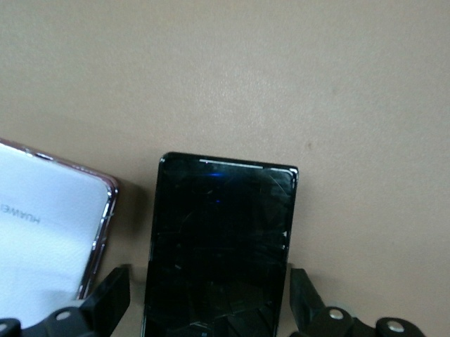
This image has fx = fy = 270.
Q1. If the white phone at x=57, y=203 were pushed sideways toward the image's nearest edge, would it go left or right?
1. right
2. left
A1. 2

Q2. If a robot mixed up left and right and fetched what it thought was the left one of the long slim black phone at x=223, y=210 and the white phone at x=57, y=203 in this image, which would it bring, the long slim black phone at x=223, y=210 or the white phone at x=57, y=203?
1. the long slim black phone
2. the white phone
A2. 1

